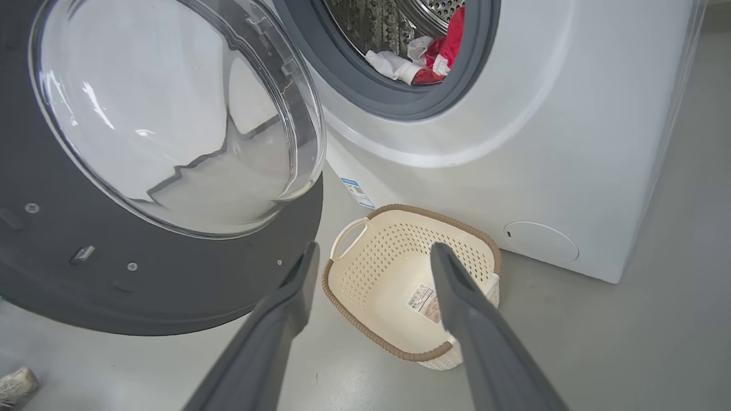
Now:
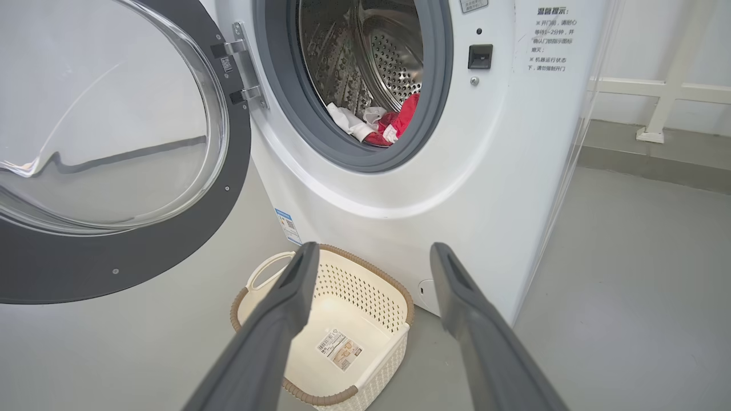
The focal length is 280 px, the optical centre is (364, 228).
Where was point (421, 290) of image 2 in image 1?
[508, 233]
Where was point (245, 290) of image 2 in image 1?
[331, 261]
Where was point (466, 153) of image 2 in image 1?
[538, 66]
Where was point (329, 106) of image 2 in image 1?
[367, 54]
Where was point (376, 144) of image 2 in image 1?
[427, 82]
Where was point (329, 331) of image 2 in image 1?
[416, 287]
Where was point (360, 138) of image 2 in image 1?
[408, 80]
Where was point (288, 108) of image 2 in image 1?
[325, 72]
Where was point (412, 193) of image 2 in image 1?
[478, 131]
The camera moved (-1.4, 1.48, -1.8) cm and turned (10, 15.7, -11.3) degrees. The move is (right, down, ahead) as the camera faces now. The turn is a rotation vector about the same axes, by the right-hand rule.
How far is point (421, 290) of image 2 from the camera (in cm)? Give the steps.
Same point in image 1: (508, 233)
Lens distortion: small
Without the rotation = (508, 233) rotated by (-10, -15.7, 11.3) degrees = (416, 299)
Shift in y = 299 − 290 = 9 px, too small to triangulate
Estimated depth ≈ 53.6 cm
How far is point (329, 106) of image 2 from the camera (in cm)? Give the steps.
Same point in image 1: (367, 54)
Lens distortion: small
Without the rotation = (367, 54) rotated by (-10, -15.7, 11.3) degrees = (320, 109)
Shift in x = 320 − 329 = -9 px, too small to triangulate
Estimated depth ≈ 54.6 cm
